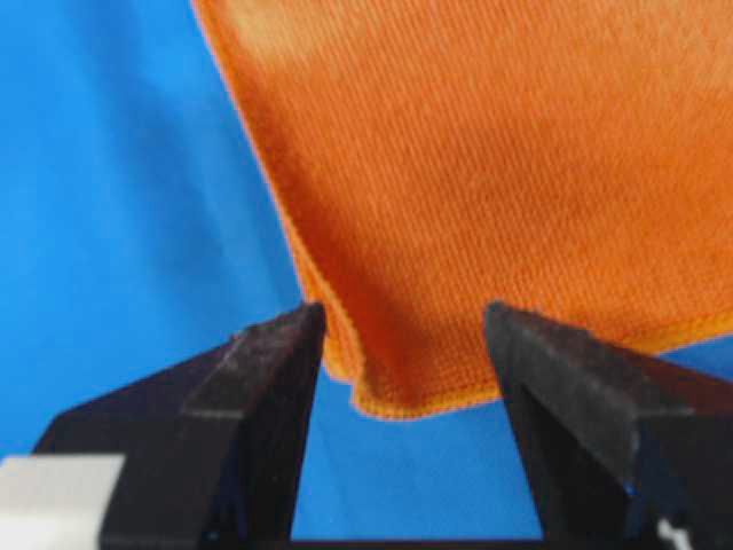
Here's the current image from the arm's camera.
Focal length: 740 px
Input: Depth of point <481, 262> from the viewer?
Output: 19.0 cm
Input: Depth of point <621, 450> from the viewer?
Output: 8.7 cm
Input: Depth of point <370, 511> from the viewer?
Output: 20.0 cm
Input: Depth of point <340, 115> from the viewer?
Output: 19.6 cm
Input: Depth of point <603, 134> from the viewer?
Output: 18.7 cm
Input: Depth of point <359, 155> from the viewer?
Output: 19.5 cm
